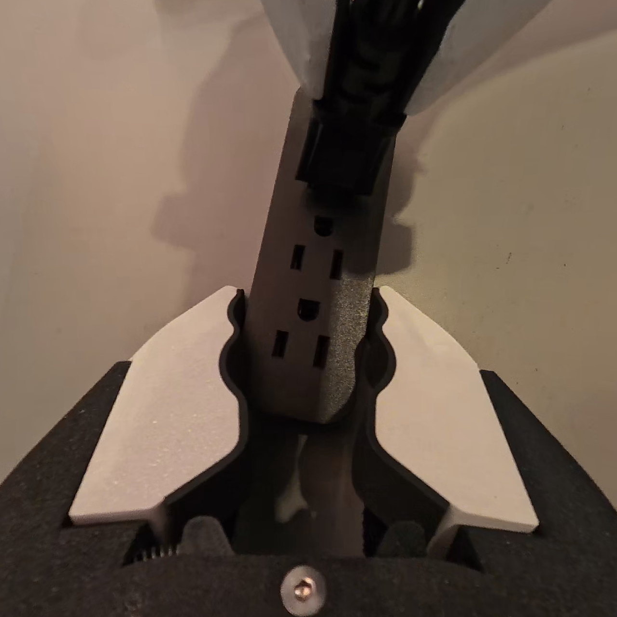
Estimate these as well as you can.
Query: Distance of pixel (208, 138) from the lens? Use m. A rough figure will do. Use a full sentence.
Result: Along the camera's viewing axis, pixel (208, 138) is 0.16 metres out.
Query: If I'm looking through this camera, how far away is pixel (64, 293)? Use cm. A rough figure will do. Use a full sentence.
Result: Pixel (64, 293) appears at a camera distance of 15 centimetres.
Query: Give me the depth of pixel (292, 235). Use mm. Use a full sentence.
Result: The distance from the camera to pixel (292, 235) is 128 millimetres.
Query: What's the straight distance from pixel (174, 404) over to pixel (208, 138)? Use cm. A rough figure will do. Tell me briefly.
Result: Straight-line distance, pixel (174, 404) to pixel (208, 138): 12 centimetres.
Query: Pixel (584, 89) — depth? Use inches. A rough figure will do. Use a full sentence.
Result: From the lens, pixel (584, 89) is about 7 inches away.
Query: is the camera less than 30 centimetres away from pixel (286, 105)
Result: Yep.
